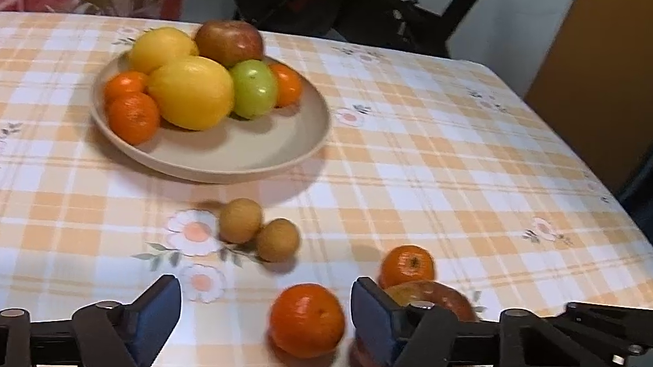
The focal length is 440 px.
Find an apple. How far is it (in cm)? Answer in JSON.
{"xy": [227, 41], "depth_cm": 36.1}
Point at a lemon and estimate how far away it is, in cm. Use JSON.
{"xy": [194, 91], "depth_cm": 30.5}
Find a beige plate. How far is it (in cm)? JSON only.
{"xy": [233, 152], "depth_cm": 33.2}
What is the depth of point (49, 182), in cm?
27.3
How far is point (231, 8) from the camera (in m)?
1.72
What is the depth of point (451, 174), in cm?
38.0
